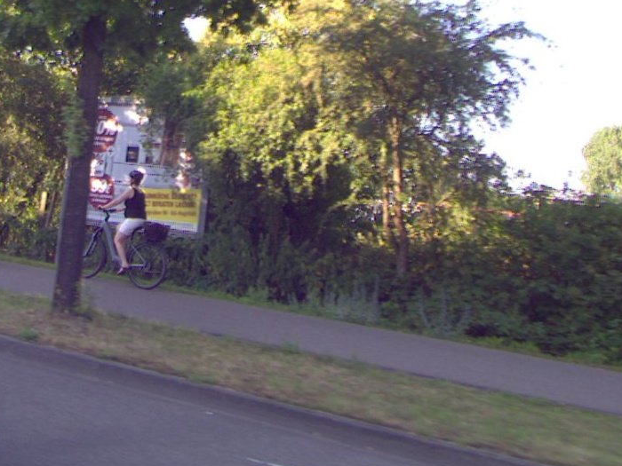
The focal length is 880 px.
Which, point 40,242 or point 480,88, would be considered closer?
point 480,88

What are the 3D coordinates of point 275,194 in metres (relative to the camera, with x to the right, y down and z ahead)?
(-0.70, -0.68, 16.52)

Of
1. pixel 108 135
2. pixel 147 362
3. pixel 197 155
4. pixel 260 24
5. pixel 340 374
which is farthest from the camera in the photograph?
pixel 108 135

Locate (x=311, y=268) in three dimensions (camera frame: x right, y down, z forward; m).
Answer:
(-0.05, 0.63, 16.54)

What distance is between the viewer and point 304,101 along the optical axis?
16.2 metres

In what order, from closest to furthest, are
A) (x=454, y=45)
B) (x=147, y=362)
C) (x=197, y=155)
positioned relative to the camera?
(x=147, y=362) → (x=454, y=45) → (x=197, y=155)

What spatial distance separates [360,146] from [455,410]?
7978mm

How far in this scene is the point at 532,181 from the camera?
55.7 feet

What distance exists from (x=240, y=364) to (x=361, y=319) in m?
5.02

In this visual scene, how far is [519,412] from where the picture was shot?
8634mm

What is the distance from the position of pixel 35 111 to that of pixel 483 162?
9.73 metres

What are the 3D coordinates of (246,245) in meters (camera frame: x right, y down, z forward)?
(-1.27, 0.23, 17.05)

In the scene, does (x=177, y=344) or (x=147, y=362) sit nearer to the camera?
(x=147, y=362)

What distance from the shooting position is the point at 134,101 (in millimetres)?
18727

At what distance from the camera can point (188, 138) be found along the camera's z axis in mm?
16305

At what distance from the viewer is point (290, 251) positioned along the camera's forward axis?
1681 cm

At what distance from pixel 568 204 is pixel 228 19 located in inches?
358

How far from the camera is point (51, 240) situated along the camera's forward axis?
19.5 metres

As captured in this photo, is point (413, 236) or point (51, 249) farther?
point (51, 249)

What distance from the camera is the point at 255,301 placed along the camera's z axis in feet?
46.7

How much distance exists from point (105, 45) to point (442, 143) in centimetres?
701

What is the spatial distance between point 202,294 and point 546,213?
5.92 meters

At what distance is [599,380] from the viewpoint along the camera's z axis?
1113 cm
